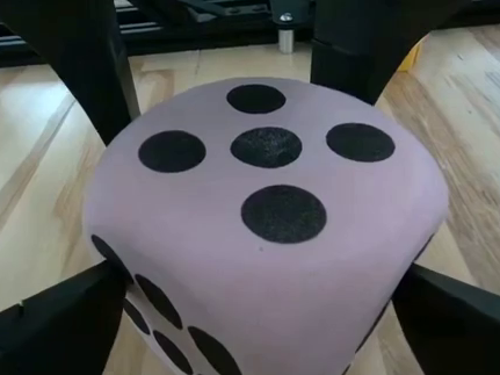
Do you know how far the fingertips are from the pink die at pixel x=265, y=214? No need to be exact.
4 cm

